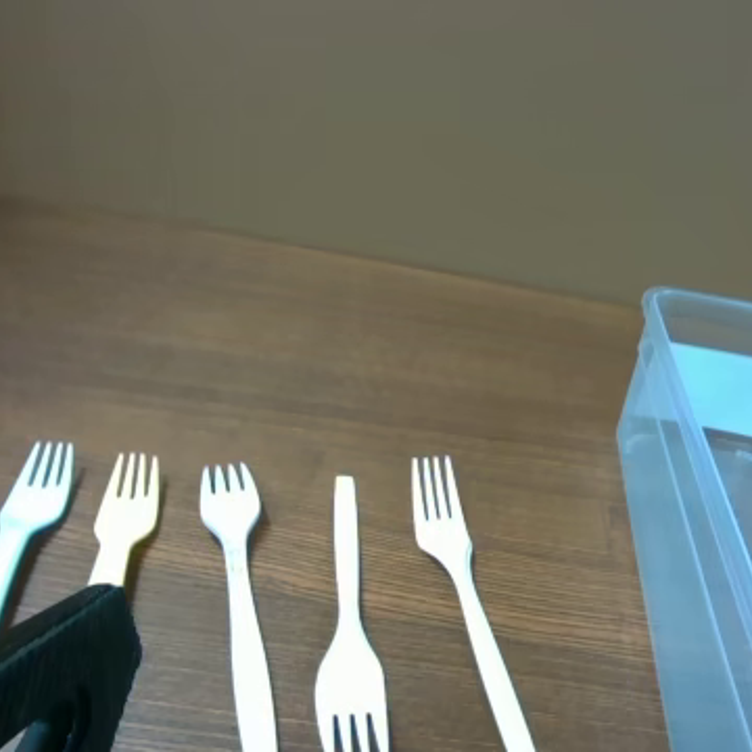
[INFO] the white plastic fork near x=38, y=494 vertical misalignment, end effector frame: down by 11.7 cm
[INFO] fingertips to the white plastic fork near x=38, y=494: 30.0 cm
